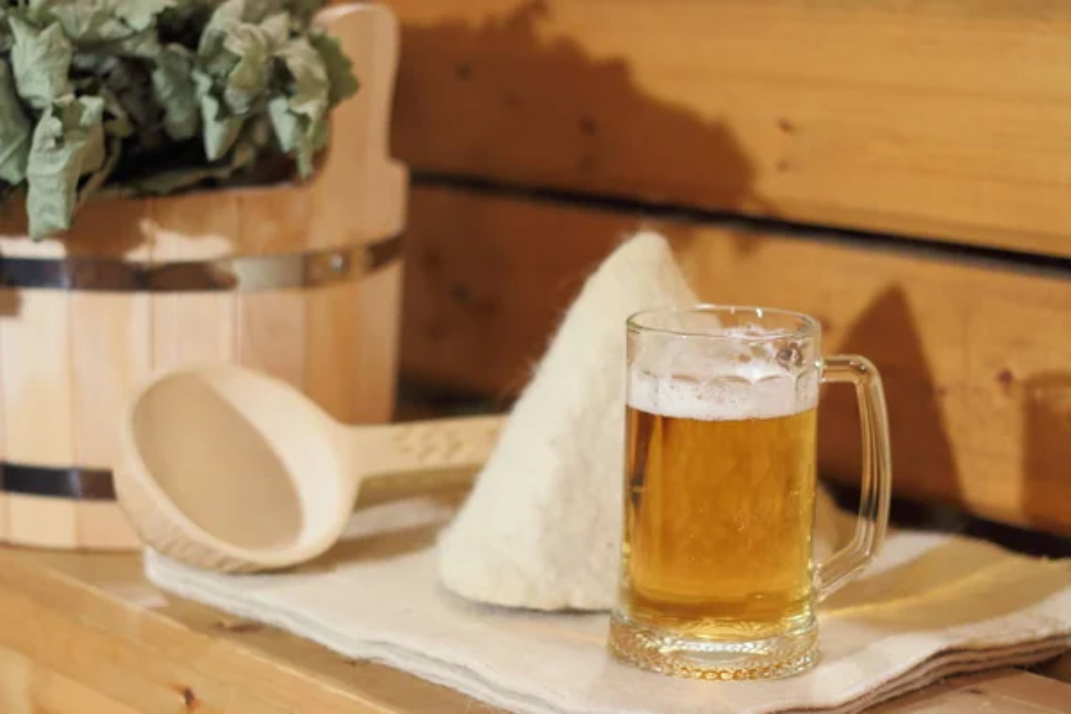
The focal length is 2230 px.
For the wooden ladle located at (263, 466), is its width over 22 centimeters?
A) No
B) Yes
A)

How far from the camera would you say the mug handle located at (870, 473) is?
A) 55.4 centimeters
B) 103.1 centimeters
B)

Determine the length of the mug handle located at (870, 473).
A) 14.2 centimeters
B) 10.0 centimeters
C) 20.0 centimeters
B)

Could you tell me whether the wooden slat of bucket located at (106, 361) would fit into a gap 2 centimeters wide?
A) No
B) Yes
A)

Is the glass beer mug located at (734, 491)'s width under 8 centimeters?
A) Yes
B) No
B)

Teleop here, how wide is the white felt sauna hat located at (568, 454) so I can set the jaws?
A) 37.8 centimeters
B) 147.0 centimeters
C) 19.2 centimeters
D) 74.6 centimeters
C)

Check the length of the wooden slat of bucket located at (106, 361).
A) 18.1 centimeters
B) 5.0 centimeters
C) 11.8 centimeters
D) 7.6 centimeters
A)

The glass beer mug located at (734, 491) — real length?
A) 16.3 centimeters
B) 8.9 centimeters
A)

